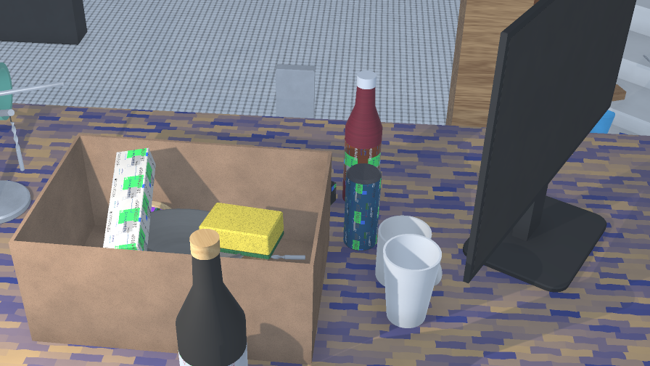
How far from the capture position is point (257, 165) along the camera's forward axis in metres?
1.26

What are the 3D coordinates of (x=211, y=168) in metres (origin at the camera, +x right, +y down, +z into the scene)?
(-0.170, -0.022, 1.273)

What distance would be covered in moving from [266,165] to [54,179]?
0.30m

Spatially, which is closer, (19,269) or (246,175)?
(19,269)

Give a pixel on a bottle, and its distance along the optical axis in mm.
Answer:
(363, 127), 1334 mm

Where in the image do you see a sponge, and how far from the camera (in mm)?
(246,229), 1132 mm

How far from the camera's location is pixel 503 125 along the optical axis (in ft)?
3.25

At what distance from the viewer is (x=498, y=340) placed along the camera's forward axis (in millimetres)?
1171

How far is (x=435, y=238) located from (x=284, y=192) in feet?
0.84

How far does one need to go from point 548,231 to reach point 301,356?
48.0 cm

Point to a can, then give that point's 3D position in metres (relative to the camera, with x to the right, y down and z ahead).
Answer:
(362, 206), at (0.056, 0.035, 1.269)

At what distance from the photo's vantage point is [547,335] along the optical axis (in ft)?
3.87

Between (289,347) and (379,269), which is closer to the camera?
(289,347)

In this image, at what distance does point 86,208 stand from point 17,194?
165 millimetres

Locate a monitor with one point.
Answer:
(540, 135)

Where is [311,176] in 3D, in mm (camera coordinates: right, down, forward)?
(-20, -10, 1264)

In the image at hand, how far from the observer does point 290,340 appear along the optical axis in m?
1.10

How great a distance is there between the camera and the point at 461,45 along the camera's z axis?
2.52 m

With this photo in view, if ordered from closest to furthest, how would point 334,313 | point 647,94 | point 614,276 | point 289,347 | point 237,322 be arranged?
point 237,322, point 289,347, point 334,313, point 614,276, point 647,94

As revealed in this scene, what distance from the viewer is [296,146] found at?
156.8 centimetres

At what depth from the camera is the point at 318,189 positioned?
4.189 feet
